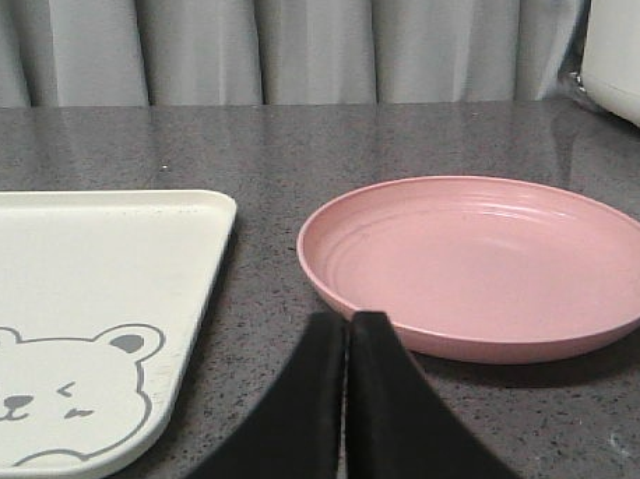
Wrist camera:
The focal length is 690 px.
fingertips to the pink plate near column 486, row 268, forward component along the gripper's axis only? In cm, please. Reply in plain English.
The forward distance from the fingertips along the approach axis to the pink plate near column 486, row 268 is 25.0cm.

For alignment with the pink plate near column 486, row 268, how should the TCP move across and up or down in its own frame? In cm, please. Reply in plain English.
The sideways and vertical offset from the gripper's axis to the pink plate near column 486, row 268 is 8.2cm right and 11.3cm down.

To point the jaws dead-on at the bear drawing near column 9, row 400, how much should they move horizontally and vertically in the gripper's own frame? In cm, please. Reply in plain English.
To center the bear drawing near column 9, row 400 on the tool axis, the gripper moves 14.2cm left and 11.9cm down.

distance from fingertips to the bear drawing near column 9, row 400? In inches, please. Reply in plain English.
The bear drawing near column 9, row 400 sits 9.3in from the gripper's fingertips.

